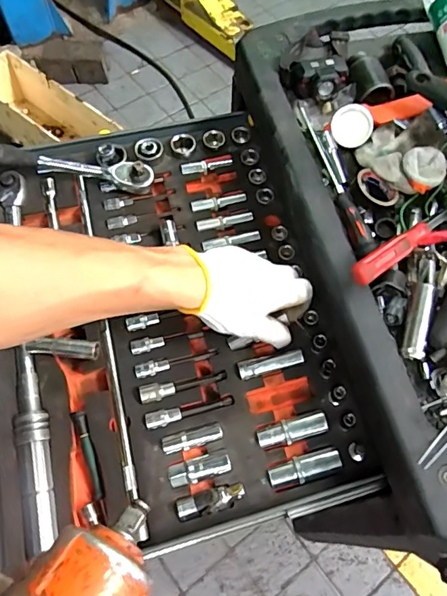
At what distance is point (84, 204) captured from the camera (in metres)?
0.670

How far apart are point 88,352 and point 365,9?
62.9 cm

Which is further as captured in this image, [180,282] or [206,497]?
[206,497]

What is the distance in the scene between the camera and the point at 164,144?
2.259ft

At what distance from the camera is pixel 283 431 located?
51.4cm

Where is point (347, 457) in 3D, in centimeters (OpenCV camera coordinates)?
(13.4, 17.2, 49.9)

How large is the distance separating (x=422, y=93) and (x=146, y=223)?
1.288 ft

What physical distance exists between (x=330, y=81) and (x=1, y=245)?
0.469 metres

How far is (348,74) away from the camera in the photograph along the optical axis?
60.4 centimetres

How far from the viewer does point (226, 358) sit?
1.824 feet

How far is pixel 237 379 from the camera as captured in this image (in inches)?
21.47

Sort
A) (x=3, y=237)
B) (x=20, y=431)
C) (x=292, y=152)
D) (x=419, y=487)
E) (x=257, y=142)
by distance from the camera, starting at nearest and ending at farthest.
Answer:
(x=3, y=237) < (x=419, y=487) < (x=20, y=431) < (x=292, y=152) < (x=257, y=142)

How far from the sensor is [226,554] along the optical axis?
1.211 metres

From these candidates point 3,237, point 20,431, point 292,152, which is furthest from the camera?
point 292,152

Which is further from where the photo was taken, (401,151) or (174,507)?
(401,151)

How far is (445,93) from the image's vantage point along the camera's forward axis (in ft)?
1.852

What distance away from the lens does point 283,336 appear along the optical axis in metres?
0.524

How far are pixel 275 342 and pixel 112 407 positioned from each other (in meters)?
0.196

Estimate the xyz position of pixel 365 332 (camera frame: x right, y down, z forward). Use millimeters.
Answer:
(145, 35, 470)

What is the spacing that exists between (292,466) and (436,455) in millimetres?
152

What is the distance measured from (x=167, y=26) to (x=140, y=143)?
1.735 metres

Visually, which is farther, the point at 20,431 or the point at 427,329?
the point at 20,431

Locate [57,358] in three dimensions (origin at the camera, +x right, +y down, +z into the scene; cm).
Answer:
(-19.2, 7.1, 56.1)
